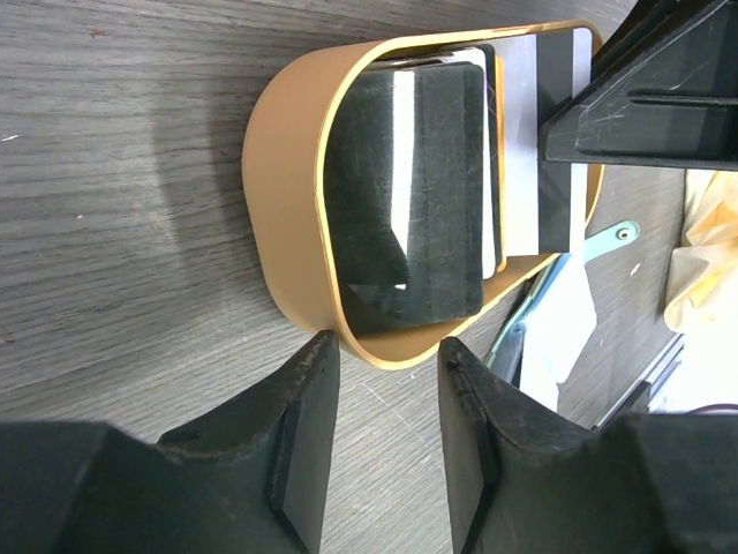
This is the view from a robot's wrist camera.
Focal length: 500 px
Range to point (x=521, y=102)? approx. 18.0 centimetres
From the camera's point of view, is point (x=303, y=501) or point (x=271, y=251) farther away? point (x=271, y=251)
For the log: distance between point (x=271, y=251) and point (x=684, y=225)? approx. 60.3 centimetres
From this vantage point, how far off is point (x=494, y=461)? approx. 6.1 centimetres
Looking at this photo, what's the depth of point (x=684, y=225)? approx. 58.5 centimetres
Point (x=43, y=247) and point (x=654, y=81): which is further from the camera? point (x=654, y=81)
